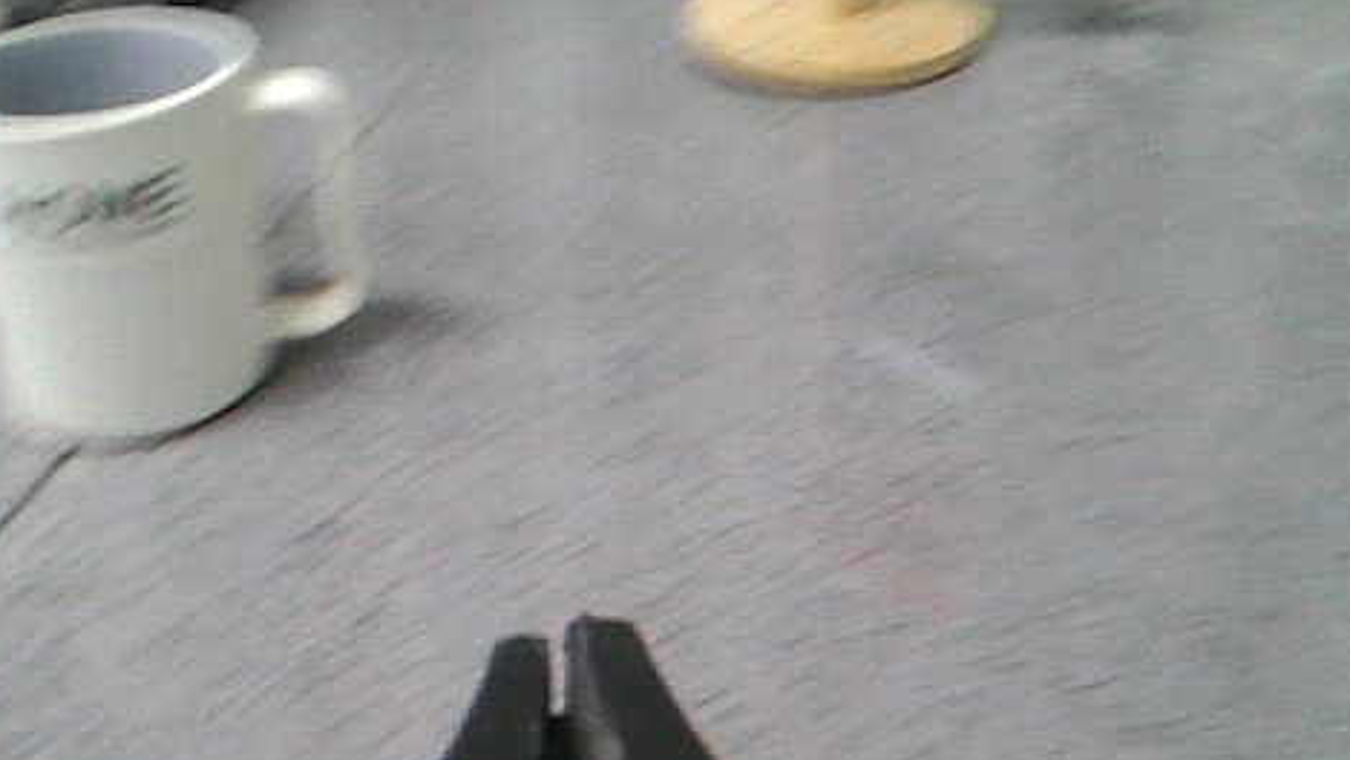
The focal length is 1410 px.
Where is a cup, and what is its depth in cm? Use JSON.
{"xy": [87, 139], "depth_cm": 34.7}
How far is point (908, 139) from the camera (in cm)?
54.4
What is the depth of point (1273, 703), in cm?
29.9
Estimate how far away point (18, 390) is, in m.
0.397
